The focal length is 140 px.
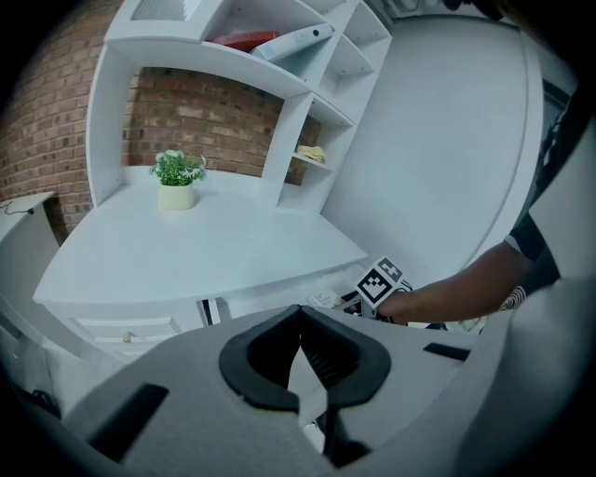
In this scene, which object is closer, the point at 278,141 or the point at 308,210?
the point at 278,141

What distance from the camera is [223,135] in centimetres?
56.3

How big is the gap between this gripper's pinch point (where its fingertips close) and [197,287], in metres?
0.23

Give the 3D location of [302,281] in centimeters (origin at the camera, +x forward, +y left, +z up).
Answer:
(47.1, -1.4, -16.0)

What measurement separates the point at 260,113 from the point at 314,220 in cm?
63.1

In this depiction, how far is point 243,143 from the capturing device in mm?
642

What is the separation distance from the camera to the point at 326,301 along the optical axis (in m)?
0.37

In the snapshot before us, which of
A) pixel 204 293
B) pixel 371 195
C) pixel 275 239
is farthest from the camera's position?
pixel 371 195

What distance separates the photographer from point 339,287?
1.779 feet

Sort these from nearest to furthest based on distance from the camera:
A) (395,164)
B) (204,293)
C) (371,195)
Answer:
1. (204,293)
2. (395,164)
3. (371,195)

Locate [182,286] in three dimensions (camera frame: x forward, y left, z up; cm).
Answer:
(21.1, 21.4, -9.5)

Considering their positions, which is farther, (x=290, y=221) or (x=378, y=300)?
(x=290, y=221)

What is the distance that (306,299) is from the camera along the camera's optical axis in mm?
451

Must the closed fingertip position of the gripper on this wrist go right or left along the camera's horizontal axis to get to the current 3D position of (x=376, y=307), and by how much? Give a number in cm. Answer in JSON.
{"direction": "right", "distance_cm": 15.2}

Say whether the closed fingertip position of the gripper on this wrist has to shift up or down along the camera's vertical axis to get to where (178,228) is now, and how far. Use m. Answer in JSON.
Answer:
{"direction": "up", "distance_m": 0.072}

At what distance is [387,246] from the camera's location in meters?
0.78

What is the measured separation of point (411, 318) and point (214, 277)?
40.9cm

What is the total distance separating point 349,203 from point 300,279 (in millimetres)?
810

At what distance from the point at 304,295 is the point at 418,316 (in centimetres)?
33.9

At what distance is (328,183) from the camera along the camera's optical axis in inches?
28.13

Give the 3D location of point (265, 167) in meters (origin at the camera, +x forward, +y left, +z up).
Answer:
(0.680, 0.167, 0.356)

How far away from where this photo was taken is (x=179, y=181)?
347mm

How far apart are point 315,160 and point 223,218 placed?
451 millimetres

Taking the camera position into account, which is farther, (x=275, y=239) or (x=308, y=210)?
(x=308, y=210)

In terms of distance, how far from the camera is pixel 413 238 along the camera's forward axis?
65.4 cm

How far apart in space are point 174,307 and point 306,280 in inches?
15.56

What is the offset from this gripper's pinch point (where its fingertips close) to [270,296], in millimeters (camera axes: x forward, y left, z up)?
(302, 93, -137)
